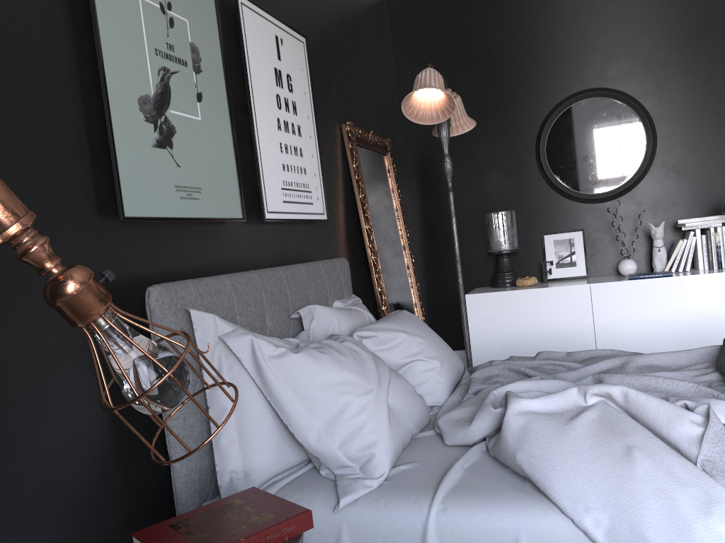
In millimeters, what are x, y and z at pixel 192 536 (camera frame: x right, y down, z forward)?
(-395, 589, 1463)

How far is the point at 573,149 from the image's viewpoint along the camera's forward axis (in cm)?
514

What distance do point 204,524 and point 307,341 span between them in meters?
1.26

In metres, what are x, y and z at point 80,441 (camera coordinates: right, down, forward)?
(-0.84, 0.47, 1.87)

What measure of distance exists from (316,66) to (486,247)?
2340mm

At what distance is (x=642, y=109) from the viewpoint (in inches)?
194

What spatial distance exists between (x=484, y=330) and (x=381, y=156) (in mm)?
1574

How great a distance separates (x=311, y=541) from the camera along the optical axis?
6.31ft

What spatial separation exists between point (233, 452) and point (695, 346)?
363cm

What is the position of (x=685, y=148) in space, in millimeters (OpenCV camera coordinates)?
(2523, -1062, 4900)

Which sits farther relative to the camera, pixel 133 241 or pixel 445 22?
pixel 445 22

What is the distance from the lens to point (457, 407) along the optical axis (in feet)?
7.94

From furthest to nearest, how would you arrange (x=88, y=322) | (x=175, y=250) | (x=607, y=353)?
(x=607, y=353) → (x=175, y=250) → (x=88, y=322)

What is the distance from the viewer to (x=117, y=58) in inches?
82.8

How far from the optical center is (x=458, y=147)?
5485 mm

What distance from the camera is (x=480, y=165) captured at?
5.44 m

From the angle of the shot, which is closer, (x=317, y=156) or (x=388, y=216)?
(x=317, y=156)

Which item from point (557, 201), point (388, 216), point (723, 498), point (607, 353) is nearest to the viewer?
point (723, 498)

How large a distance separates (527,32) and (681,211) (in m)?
1.93

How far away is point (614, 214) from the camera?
15.7 ft

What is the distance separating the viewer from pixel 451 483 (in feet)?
6.29

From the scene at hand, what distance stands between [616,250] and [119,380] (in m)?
4.85

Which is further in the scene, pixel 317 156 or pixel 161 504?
pixel 317 156
